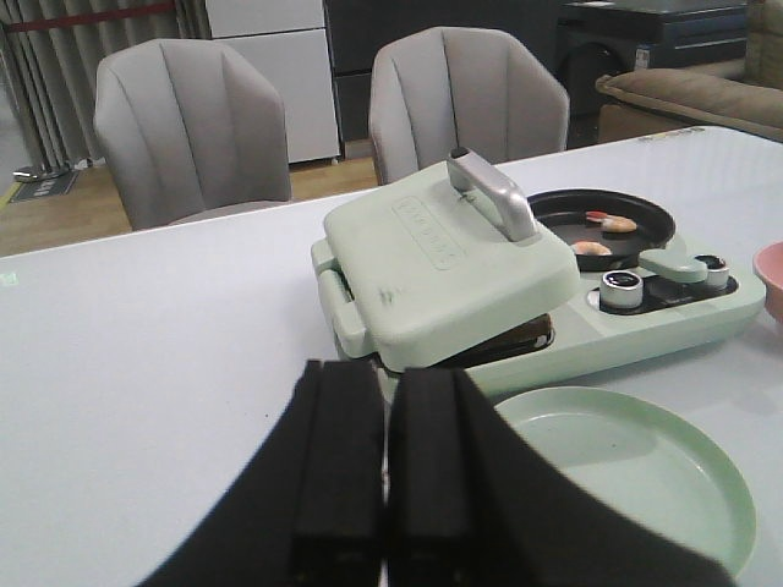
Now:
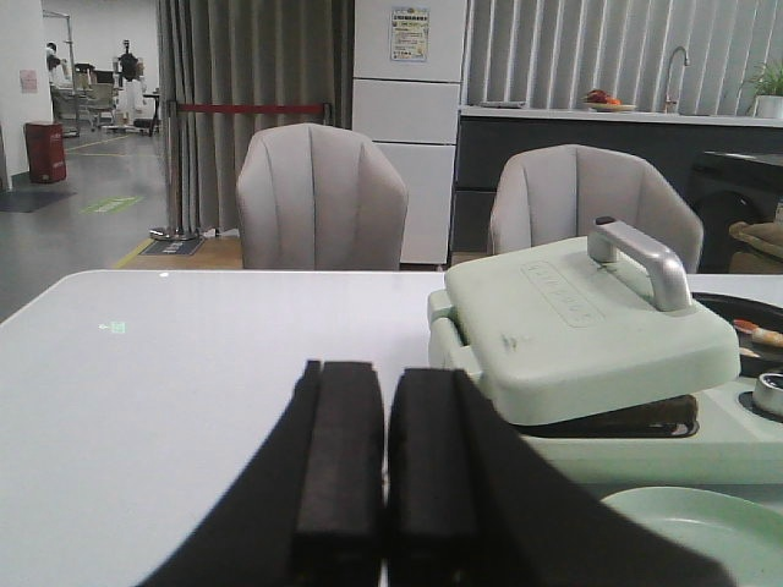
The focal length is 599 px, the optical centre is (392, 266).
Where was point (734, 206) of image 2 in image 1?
[598, 58]
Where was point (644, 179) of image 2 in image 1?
[509, 56]
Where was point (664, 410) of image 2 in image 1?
[525, 330]
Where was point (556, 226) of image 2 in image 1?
[434, 119]
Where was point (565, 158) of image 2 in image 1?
[433, 44]
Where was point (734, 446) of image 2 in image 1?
[584, 346]
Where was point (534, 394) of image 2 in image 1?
[411, 345]
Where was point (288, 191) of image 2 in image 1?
[153, 120]
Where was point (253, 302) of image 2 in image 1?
[140, 272]
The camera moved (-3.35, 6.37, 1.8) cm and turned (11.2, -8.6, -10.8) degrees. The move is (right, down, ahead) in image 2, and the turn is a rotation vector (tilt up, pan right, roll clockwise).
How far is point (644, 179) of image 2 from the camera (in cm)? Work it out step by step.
Match in image 1: (509, 56)
Lens distortion: small
With the camera's turn undone = (509, 56) rotated by (-11.2, 8.6, 10.8) degrees = (625, 207)
Shift in y = 207 - 179 = 28 px
Pixels from centre = 207 - 266 = -59 px
Depth = (focal length * move down - pixels from centre * move ahead) / shift = (599 * 6.37 - (-59) * 1.8) / 28 = (3815.63 - (-106.2)) / 28 = 3921.83 / 28 = 140.1 cm
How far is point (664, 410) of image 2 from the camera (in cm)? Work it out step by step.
Match in image 1: (525, 330)
Lens distortion: small
With the camera's turn undone = (525, 330) rotated by (-11.2, 8.6, 10.8) degrees = (604, 494)
Shift in y = 494 - 410 = 84 px
Pixels from centre = 494 - 266 = 228 px
Depth = (focal length * move down - pixels from centre * move ahead) / shift = (599 * 6.37 - 228 * 1.8) / 84 = (3815.63 - 410.4) / 84 = 3405.23 / 84 = 40.5 cm
